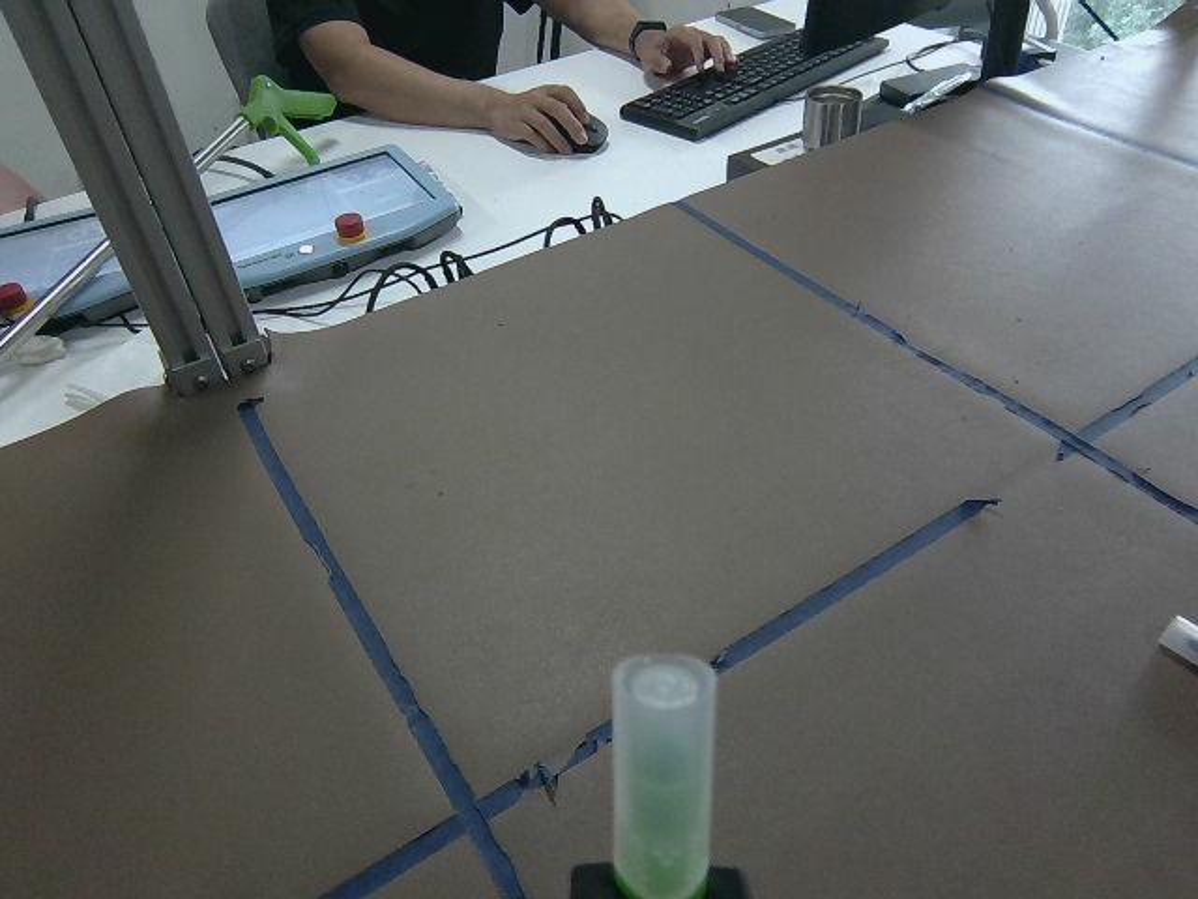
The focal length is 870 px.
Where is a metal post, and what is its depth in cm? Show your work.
Position in the image: (143, 188)
Edges: (92, 203), (191, 158)
Apparent size = sqrt((191 - 92)^2 + (203 - 158)^2) = 109 px
True size: about 6.0 cm
Distance from the camera = focal length * true size / apparent size = 870 * 6.0 / 109 = 47.9 cm
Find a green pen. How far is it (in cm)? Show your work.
Position in the image: (663, 778)
Edges: (613, 776), (713, 777)
Apparent size = sqrt((713 - 613)^2 + (777 - 776)^2) = 100 px
True size: about 1.6 cm
Distance from the camera = focal length * true size / apparent size = 870 * 1.6 / 100 = 13.9 cm
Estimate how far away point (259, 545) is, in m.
0.491
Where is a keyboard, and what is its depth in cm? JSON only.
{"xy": [751, 73], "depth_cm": 121.1}
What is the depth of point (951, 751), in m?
0.374
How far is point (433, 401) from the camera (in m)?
0.579
